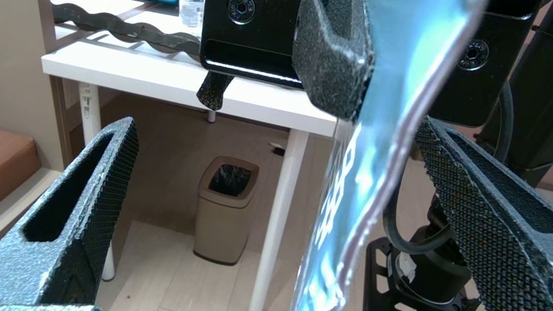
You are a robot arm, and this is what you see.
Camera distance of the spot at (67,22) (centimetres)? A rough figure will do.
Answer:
Around 77 centimetres
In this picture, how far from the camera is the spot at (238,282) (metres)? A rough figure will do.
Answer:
Around 1.20 metres
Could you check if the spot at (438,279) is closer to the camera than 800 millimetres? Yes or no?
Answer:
Yes
